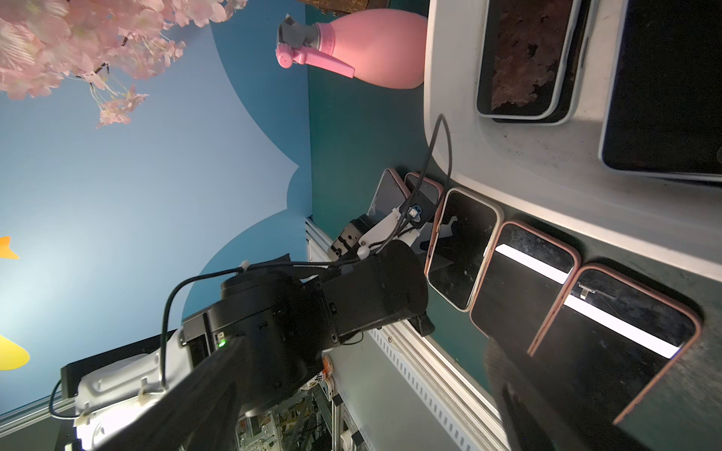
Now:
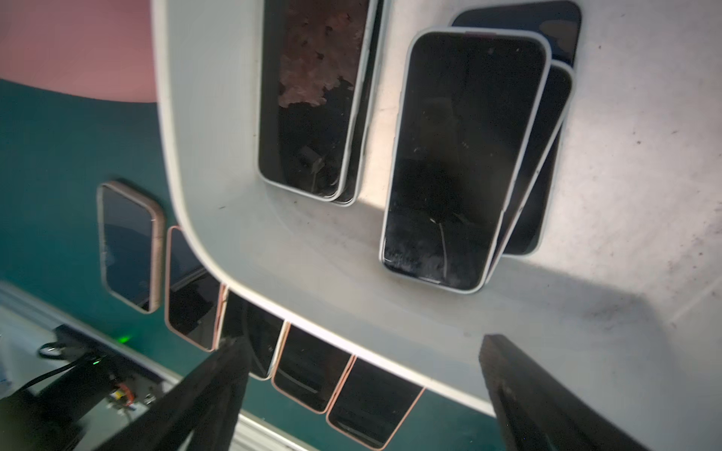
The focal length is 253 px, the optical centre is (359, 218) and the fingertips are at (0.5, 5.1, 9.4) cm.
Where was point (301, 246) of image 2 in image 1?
[510, 162]
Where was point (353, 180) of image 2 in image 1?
[568, 96]
